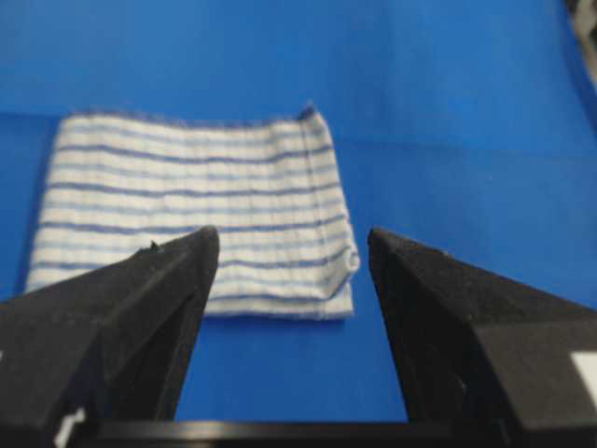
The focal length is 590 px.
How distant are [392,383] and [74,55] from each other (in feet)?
1.041

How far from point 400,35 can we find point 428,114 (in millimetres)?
88

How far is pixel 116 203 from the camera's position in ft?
1.160

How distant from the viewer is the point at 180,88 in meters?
0.427

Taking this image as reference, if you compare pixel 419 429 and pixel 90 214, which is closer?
pixel 419 429

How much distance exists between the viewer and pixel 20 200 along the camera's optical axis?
358 millimetres

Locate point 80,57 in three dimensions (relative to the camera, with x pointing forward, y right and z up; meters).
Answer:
(0.431, -0.151, 0.119)

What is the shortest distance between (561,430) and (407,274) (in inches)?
2.00

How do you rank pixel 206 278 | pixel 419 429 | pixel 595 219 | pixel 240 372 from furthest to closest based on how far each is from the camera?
pixel 595 219
pixel 240 372
pixel 206 278
pixel 419 429

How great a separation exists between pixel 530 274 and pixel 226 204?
19.7cm

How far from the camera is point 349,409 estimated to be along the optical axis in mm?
312

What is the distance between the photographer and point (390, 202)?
1.290 ft

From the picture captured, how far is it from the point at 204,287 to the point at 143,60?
328mm

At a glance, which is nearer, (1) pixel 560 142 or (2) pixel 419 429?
(2) pixel 419 429

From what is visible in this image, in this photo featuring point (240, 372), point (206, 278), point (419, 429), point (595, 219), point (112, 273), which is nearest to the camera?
point (419, 429)

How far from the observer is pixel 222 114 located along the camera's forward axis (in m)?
0.417

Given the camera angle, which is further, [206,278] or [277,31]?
[277,31]

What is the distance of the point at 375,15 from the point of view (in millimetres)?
503

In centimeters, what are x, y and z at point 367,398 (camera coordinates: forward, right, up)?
(31.7, 4.3, -9.5)

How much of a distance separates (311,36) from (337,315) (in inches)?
9.68

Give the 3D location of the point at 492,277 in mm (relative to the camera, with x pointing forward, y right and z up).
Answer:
(115, 39, -11)

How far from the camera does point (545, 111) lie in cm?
46.1

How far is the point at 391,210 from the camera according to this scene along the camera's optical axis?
390mm
